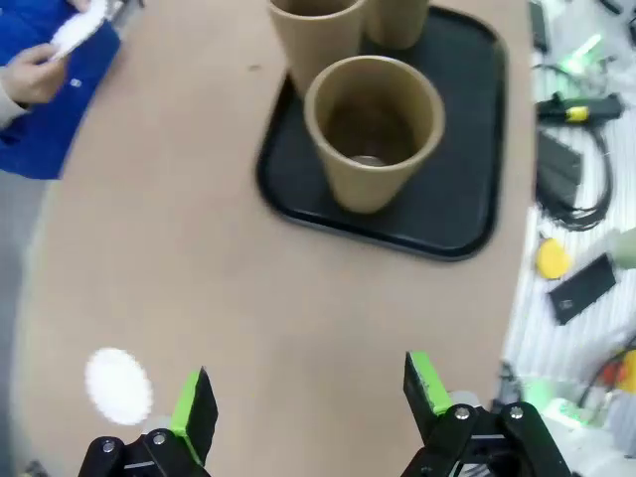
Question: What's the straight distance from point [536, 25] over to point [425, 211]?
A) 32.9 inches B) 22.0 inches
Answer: B

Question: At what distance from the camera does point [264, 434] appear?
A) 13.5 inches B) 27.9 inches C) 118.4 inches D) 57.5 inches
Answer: A

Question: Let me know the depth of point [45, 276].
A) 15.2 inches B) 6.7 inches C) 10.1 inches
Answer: A

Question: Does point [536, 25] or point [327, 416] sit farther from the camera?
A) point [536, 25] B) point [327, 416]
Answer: A

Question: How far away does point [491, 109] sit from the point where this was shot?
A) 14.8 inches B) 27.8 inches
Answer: A

